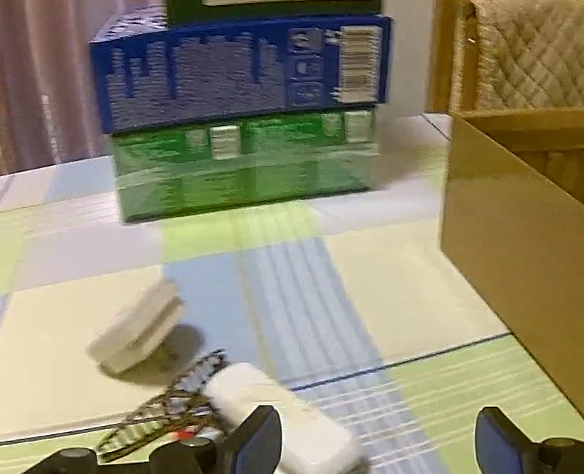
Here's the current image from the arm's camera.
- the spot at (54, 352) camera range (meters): 0.387
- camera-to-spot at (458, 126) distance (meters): 0.414
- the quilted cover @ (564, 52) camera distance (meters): 0.735
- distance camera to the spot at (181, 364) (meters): 0.373
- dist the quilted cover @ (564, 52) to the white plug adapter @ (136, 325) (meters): 0.731
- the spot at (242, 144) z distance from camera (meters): 0.524
